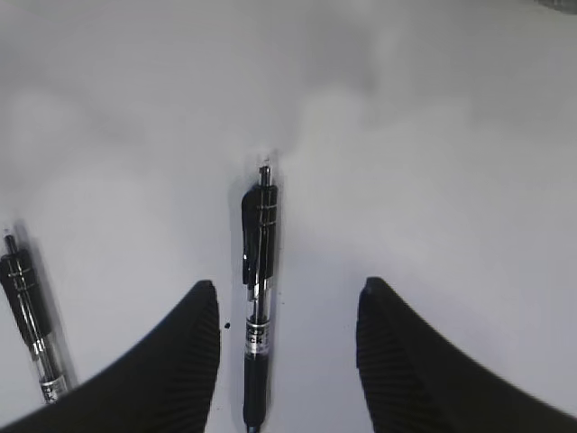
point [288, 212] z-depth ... 20.4 cm
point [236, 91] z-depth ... 19.0 cm
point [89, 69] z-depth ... 18.9 cm
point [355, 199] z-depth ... 20.2 cm
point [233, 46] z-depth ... 18.5 cm
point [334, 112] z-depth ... 19.2 cm
